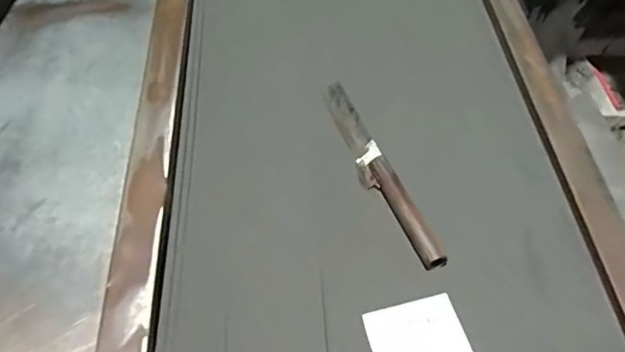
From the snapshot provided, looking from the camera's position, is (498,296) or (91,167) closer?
(498,296)

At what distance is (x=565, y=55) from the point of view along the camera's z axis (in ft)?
5.955

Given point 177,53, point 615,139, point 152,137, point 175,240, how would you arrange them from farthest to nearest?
point 615,139 → point 177,53 → point 152,137 → point 175,240

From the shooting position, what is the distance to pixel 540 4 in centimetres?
187.3

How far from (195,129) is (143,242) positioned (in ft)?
0.443

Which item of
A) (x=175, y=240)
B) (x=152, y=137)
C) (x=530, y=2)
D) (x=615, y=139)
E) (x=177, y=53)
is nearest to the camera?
(x=175, y=240)

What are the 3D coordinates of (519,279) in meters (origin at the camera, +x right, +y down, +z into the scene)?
(0.186, 0.093, 0.483)

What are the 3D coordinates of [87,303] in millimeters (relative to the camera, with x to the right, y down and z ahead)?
(-209, 119, 497)

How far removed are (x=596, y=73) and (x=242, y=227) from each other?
1774mm

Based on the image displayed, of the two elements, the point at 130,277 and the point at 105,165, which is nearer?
the point at 130,277

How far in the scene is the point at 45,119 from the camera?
63.3cm

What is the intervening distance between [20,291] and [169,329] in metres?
0.183

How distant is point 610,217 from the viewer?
52.2cm

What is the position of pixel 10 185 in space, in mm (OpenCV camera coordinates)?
(-322, 10, 569)

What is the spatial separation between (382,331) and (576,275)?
7.19 inches

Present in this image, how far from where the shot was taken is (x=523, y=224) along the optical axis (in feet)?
1.629

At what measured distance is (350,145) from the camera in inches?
21.19

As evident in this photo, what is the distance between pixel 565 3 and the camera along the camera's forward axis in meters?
1.769

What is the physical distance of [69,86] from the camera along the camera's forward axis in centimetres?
66.7

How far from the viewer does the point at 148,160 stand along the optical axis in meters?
0.497

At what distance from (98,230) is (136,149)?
10.3 centimetres

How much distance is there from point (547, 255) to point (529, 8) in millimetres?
1677

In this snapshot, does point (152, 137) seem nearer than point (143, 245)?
No
